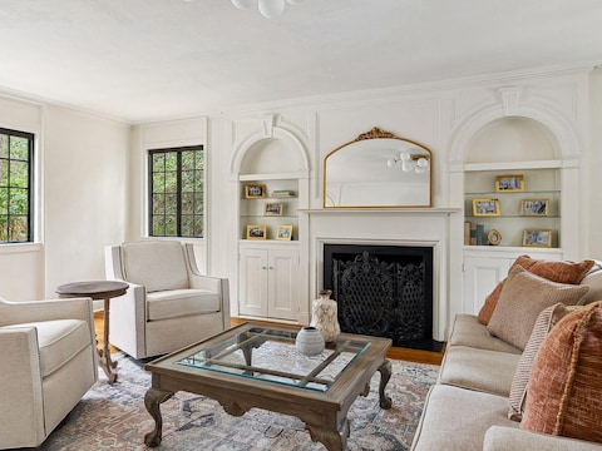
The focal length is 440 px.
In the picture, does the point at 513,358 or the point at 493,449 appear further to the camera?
the point at 513,358

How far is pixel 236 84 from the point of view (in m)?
4.08

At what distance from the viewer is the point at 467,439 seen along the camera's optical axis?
4.43ft

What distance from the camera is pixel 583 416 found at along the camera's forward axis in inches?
41.9

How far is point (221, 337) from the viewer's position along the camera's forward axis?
100 inches

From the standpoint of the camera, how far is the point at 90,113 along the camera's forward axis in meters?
4.95

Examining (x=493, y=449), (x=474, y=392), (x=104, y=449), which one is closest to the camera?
(x=493, y=449)

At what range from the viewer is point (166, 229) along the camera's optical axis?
549 cm

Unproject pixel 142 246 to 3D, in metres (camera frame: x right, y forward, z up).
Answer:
(-1.45, 3.90, -0.19)

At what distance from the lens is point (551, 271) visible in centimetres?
259

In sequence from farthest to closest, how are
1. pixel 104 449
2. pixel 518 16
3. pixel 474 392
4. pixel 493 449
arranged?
pixel 518 16 → pixel 104 449 → pixel 474 392 → pixel 493 449

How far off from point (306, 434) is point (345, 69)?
283 cm

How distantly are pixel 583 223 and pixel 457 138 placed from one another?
1236 millimetres

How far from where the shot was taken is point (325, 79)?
13.1 ft

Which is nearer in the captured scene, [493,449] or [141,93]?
[493,449]

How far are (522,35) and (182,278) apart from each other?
10.7ft

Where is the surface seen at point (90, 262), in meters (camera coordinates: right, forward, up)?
(-2.49, 5.02, -0.44)

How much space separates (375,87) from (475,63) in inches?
35.9

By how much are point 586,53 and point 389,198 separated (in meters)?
1.87

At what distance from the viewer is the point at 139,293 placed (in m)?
3.26

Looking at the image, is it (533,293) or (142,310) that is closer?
(533,293)

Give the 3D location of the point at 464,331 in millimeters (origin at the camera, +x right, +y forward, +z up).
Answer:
(945, 2612, -616)

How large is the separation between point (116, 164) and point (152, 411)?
4.02 m
